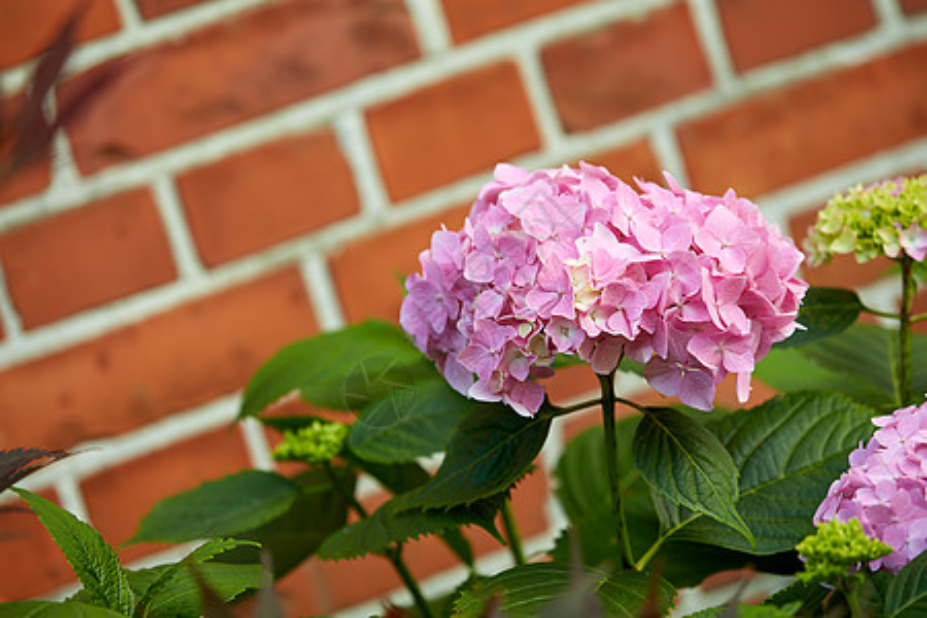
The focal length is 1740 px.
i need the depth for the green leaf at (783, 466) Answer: 77.1 cm
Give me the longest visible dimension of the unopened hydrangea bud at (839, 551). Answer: 3.3 cm
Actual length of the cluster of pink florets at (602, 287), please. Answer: 15.9 cm
